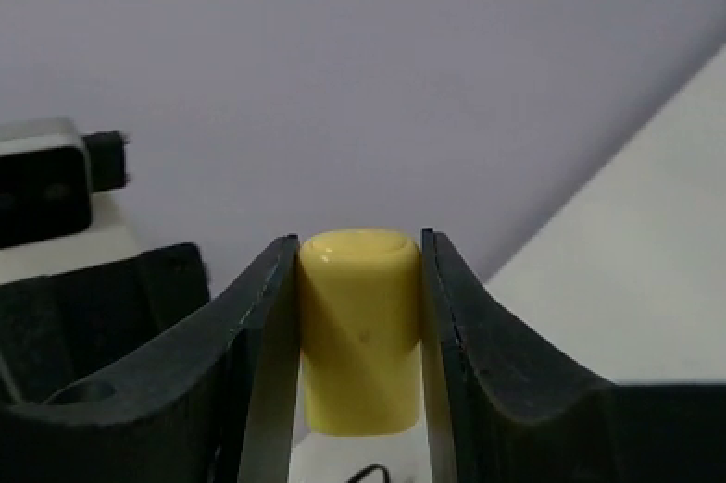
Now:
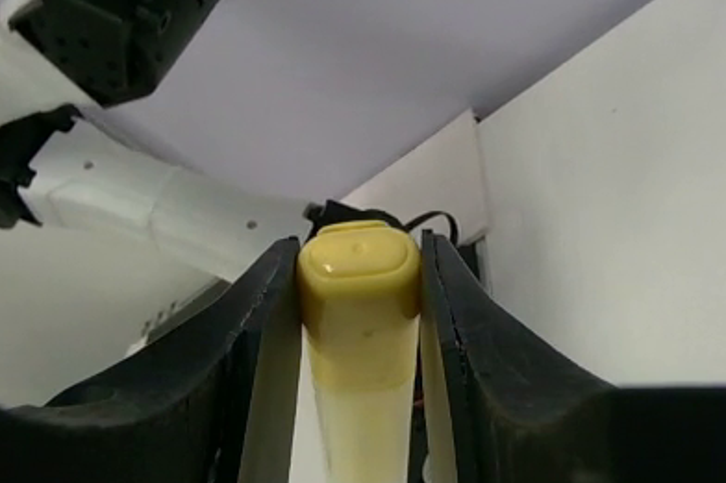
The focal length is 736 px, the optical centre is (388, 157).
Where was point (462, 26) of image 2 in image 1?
hidden
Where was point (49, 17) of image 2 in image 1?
moved
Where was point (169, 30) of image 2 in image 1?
moved
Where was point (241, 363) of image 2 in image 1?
on the gripper
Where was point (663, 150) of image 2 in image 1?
hidden
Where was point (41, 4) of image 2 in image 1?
moved
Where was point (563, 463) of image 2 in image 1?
on the gripper
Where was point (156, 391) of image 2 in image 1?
on the gripper
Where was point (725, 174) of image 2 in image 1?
hidden
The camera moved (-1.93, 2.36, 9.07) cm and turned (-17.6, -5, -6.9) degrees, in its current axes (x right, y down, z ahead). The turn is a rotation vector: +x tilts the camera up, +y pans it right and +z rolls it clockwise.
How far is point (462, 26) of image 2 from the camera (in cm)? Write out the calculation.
Match in image 1: hidden, so can't triangulate
Depth by eye ≈ 69.5 cm
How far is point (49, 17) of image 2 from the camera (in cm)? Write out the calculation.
Match in image 1: it moved, so can't triangulate
Depth by eye ≈ 29.7 cm
